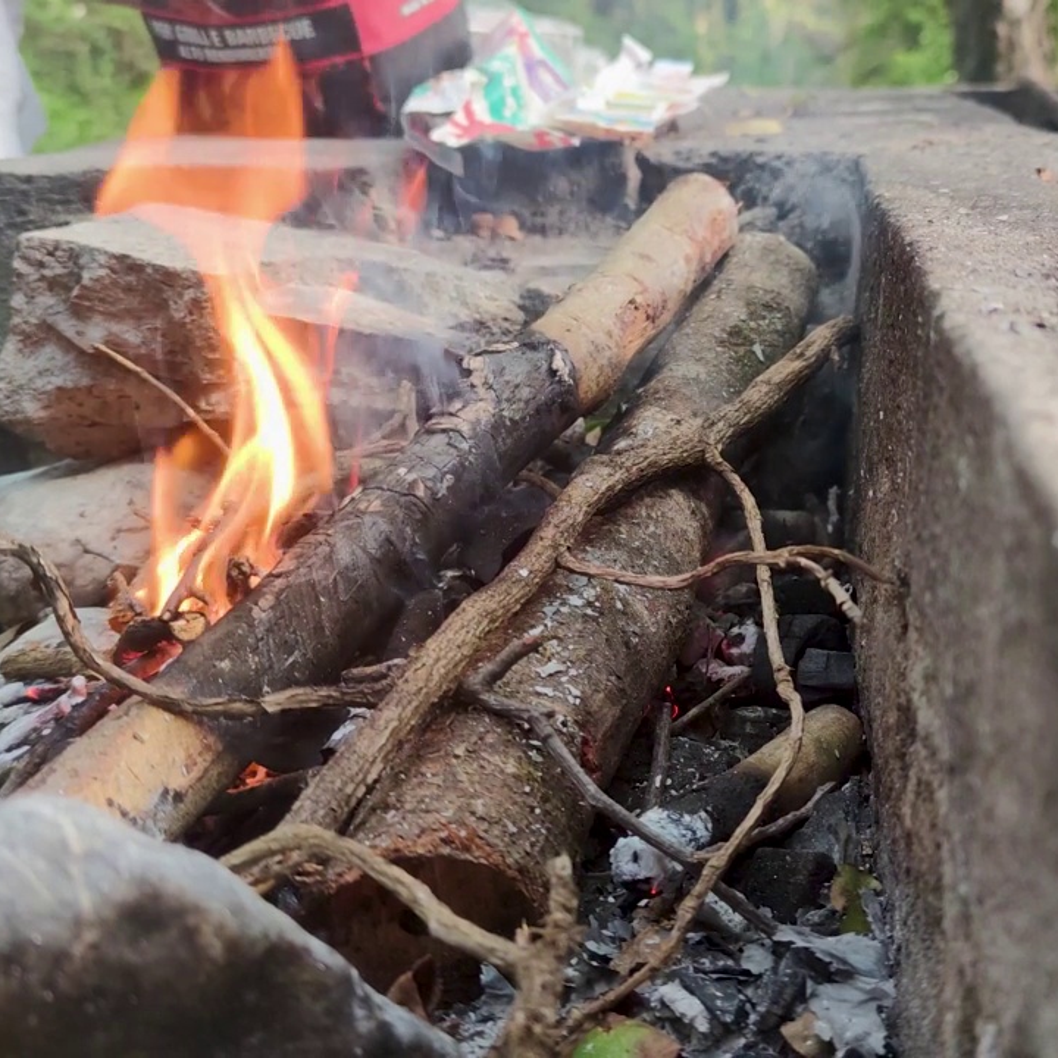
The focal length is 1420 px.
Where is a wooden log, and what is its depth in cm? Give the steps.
Pixel: (581, 660)
Edges: (390, 976), (801, 253)
Apparent size = sqrt((801 - 390)**2 + (976 - 253)**2) = 832 px
Physical size ~ 33.3 cm
Distance from the camera = focal length * physical size / apparent size = 1420 * 33.3 / 832 = 56.8 cm
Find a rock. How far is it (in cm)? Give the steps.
Pixel: (178, 321)
Edges: (2, 350), (503, 275)
Apparent size = sqrt((503 - 2)**2 + (350 - 275)**2) = 507 px
Physical size ~ 27.0 cm
Distance from the camera = focal length * physical size / apparent size = 1420 * 27.0 / 507 = 75.6 cm
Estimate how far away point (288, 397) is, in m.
0.720
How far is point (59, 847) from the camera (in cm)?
36.3
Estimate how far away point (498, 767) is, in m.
0.514
